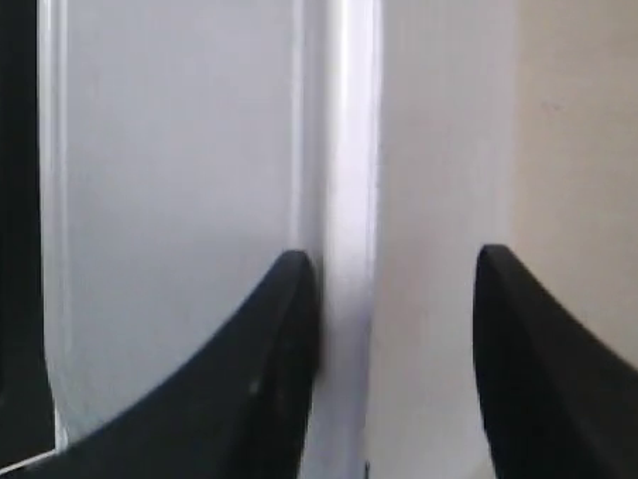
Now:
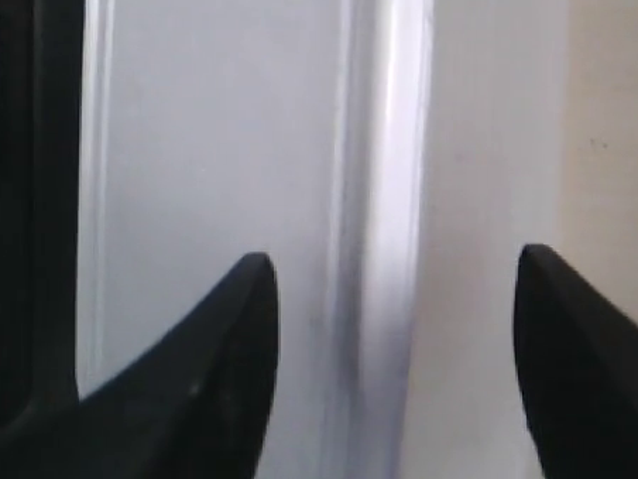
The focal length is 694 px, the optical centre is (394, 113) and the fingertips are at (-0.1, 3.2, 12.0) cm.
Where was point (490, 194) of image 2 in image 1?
[446, 165]
